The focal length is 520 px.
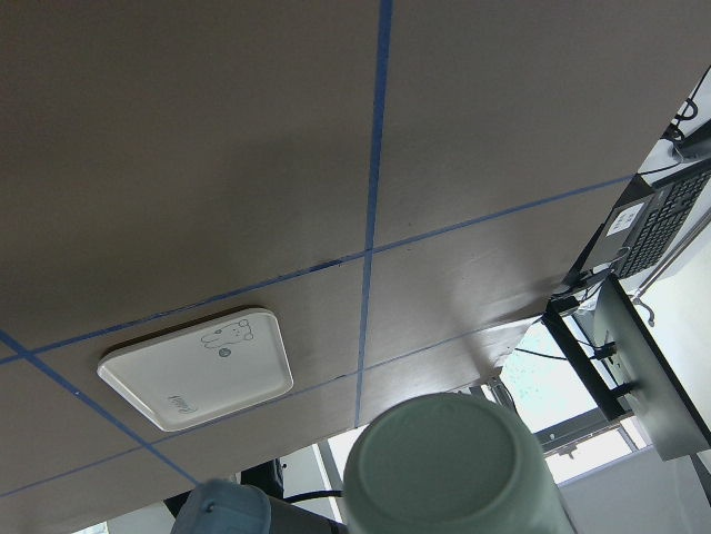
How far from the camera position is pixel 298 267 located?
606mm

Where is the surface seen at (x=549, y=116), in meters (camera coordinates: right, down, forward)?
(0.203, -0.160, 0.539)

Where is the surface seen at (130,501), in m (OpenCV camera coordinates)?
(-0.490, 0.505, 1.121)

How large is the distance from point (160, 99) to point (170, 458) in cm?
81.6

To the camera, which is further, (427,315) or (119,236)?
(427,315)

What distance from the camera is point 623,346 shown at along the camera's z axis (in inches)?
40.00

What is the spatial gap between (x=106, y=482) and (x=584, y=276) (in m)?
1.061

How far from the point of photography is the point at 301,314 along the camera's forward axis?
0.703 metres

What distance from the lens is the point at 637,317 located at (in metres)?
0.899

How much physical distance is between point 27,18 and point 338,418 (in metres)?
1.013

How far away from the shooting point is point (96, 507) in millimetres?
1079

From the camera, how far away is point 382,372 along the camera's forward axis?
3.331ft

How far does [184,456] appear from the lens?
1.013 meters

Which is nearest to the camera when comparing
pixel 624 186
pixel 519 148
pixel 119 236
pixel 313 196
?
pixel 119 236

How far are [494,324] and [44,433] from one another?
0.782 m

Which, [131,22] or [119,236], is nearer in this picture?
[131,22]

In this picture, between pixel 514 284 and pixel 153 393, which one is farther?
pixel 514 284

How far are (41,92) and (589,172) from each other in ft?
1.982

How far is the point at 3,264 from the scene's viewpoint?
442 mm

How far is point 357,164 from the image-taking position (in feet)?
1.625

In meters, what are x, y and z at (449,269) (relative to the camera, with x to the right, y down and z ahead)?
(0.137, 0.001, 0.751)

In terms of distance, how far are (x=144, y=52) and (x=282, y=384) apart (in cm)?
63.8

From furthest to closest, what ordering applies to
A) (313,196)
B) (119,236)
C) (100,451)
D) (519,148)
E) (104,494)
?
(104,494) → (100,451) → (519,148) → (313,196) → (119,236)
